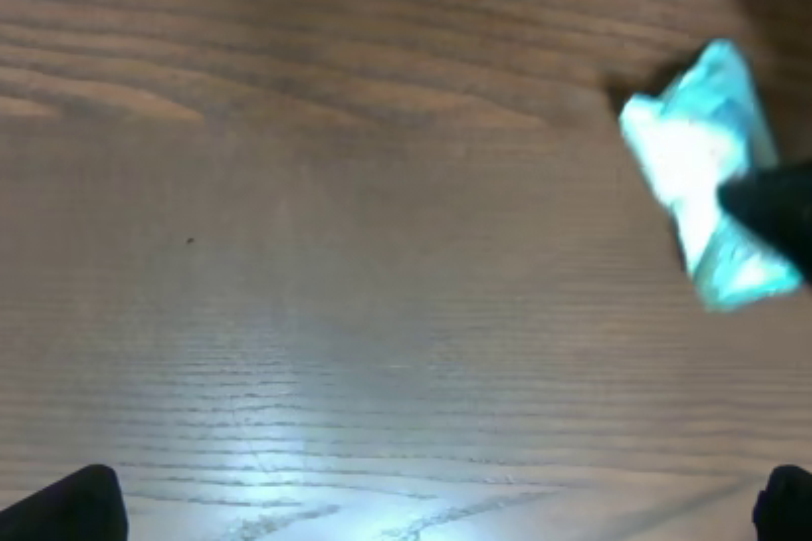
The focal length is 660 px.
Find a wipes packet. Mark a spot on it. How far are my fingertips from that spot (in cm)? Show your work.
Where the fingertips would meet: pixel (429, 506), depth ≈ 9.5 cm
Wipes packet: pixel (697, 134), depth ≈ 31.2 cm
Ahead = object depth − fingertip depth = 31.2 − 9.5 = 21.7 cm
Right of the fingertips ≈ 12.6 cm
Down from the fingertips ≈ -10.0 cm
Distance = √(ahead² + right² + down²) = √(21.7² + 12.6² + (-10.0)²) = 27.0 cm
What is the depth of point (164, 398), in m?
0.302
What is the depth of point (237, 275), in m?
0.304
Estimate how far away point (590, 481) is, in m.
0.335
